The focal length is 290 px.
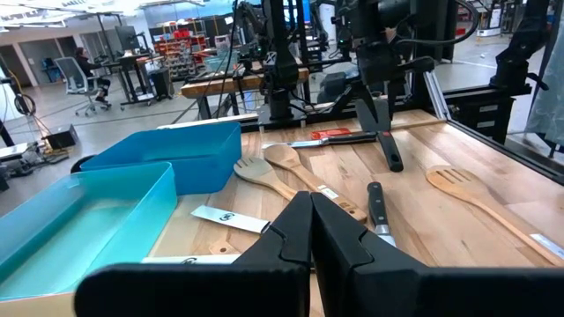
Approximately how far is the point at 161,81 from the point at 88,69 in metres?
1.125

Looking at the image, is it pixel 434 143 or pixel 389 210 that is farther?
pixel 434 143

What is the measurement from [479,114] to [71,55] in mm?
5308

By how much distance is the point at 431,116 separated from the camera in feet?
2.270

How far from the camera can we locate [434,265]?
28.6 cm

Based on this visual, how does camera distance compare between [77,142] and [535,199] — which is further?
[77,142]

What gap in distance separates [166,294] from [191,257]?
0.332 meters

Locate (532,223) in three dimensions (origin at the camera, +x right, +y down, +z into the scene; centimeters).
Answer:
(28.3, 7.1, 32.1)

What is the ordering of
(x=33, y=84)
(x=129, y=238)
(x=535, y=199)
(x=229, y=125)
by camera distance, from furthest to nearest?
(x=33, y=84), (x=229, y=125), (x=535, y=199), (x=129, y=238)

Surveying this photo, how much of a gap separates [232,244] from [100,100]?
485.2cm

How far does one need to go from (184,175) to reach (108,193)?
138 mm

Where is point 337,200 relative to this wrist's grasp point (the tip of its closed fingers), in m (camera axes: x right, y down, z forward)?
(0.066, 0.037, 0.299)

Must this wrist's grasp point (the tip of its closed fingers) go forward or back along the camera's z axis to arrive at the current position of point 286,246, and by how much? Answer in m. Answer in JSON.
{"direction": "back", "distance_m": 0.044}

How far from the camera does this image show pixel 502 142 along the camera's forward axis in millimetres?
798

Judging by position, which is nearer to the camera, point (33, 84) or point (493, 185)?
point (493, 185)

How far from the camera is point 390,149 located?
19.67 inches

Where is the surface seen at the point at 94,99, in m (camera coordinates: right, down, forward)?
(-2.969, -0.959, 4.439)

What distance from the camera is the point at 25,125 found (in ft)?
12.007

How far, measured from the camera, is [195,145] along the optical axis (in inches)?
26.41

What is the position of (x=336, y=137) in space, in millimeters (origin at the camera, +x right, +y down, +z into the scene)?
(112, -50, 614)

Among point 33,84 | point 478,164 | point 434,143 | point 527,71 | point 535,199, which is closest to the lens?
point 535,199

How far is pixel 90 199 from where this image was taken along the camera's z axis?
0.491 meters

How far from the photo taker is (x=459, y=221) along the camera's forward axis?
1.118 feet

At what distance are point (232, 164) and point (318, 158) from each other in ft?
0.552

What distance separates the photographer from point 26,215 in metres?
0.392

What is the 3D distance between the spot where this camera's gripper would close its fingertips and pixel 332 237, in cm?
3.9

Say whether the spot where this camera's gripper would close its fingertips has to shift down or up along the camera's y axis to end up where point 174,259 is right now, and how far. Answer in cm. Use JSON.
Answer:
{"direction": "down", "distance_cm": 9.9}
